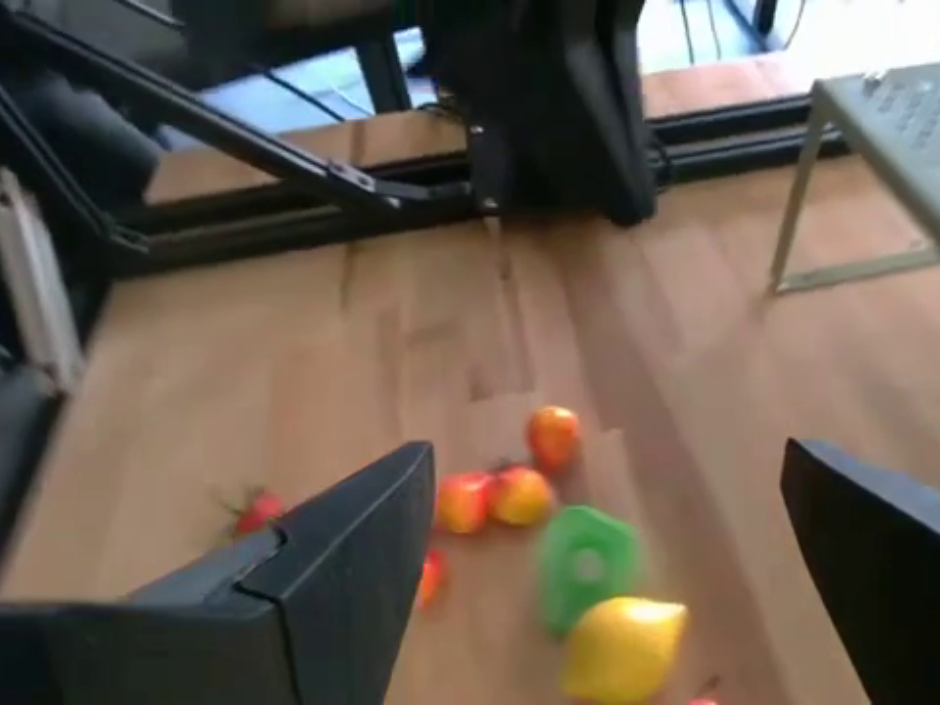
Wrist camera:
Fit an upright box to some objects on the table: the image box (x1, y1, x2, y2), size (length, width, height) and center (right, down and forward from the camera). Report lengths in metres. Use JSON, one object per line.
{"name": "red and yellow fruit", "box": [527, 405, 580, 474], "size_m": [0.025, 0.024, 0.030], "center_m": [0.048, 0.051, 0.361]}

